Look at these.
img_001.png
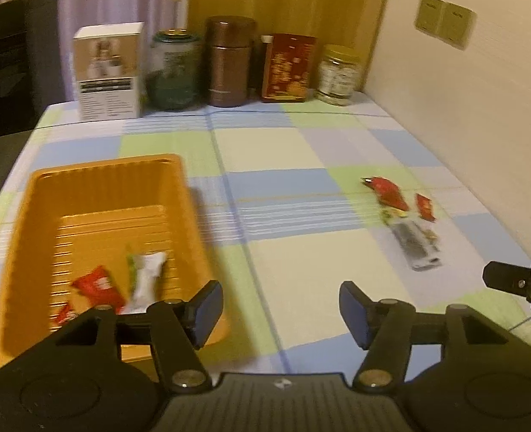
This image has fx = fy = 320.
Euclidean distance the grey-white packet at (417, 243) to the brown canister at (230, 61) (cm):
50.6
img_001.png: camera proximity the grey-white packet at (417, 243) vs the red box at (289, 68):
grey-white packet
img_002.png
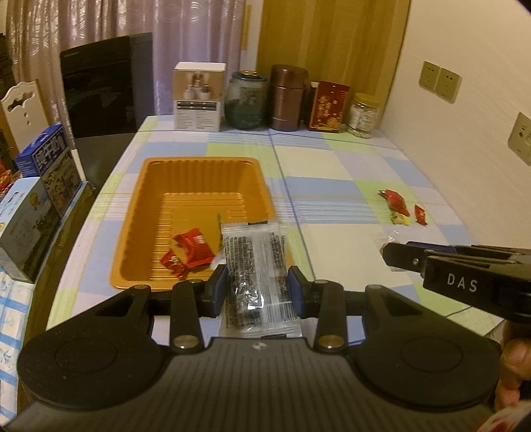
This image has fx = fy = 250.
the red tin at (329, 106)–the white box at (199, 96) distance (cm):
39.2
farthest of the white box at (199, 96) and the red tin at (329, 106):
red tin
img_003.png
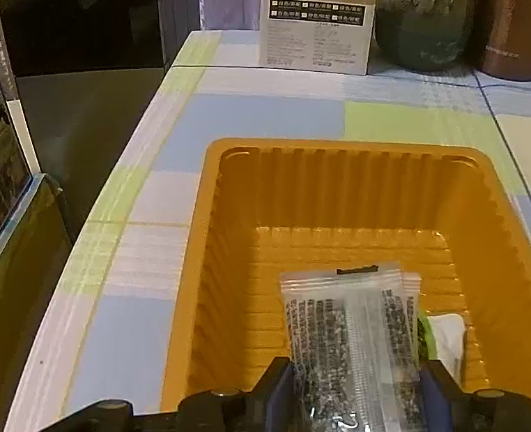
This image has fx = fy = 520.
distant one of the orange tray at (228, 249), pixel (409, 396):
orange tray at (228, 249)
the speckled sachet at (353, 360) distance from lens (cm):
14.8
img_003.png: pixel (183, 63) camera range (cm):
64.7
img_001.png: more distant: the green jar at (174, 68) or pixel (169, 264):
green jar at (174, 68)
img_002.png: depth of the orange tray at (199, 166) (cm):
44.5
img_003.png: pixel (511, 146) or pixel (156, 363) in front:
pixel (156, 363)
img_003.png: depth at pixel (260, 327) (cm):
33.7
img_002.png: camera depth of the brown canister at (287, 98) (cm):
66.8
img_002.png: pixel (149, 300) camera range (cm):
8.5
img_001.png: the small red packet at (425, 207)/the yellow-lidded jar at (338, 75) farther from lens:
yellow-lidded jar
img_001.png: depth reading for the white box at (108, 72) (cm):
51.6
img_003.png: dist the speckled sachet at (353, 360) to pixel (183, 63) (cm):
56.8
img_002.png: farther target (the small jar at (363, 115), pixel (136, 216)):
small jar at (363, 115)
